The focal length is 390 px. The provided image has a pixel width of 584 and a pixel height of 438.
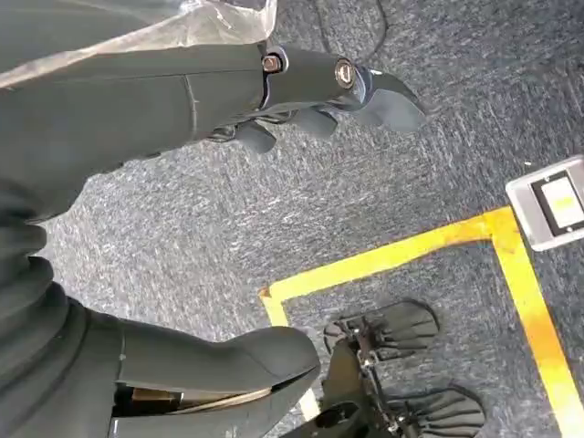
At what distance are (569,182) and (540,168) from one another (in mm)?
45

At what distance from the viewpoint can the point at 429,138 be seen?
2.119 ft

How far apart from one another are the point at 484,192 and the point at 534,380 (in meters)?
0.319

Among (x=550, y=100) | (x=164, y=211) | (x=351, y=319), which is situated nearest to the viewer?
(x=550, y=100)

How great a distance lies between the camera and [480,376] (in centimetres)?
65.1

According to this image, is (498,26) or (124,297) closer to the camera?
(498,26)

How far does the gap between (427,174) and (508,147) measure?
0.131 metres

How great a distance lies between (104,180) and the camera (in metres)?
1.138

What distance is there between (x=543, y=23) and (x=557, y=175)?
222 millimetres

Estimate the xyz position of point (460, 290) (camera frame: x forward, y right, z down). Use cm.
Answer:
(65.2, 28.9, 12.3)

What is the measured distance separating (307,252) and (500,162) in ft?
1.302

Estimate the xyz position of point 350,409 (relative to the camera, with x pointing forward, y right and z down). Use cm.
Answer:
(39.9, 6.1, 19.7)

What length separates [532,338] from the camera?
60.2cm

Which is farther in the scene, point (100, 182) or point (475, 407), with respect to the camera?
point (100, 182)

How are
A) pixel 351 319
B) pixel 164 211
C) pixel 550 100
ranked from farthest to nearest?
1. pixel 164 211
2. pixel 351 319
3. pixel 550 100

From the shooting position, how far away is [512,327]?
61.6 cm

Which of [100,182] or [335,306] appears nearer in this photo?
[335,306]

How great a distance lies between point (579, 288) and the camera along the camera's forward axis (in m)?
0.560

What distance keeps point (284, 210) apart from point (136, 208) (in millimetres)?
479

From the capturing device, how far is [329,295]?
0.792 meters

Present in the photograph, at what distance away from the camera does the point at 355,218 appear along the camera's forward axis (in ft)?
2.422

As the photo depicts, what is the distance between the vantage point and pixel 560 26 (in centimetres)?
53.2

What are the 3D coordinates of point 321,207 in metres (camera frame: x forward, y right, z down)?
(0.775, 0.060, -0.023)
